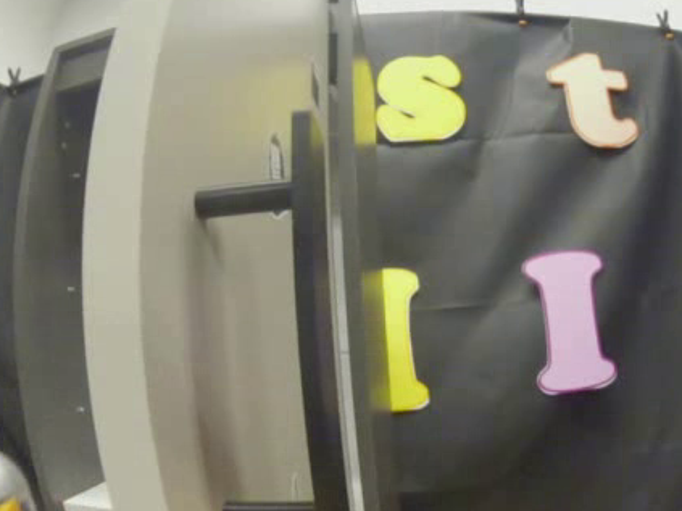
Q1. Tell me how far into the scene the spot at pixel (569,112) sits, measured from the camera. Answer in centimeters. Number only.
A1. 102.4

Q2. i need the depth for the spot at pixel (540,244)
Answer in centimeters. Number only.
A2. 98.2

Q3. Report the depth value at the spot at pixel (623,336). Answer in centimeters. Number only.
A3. 89.8

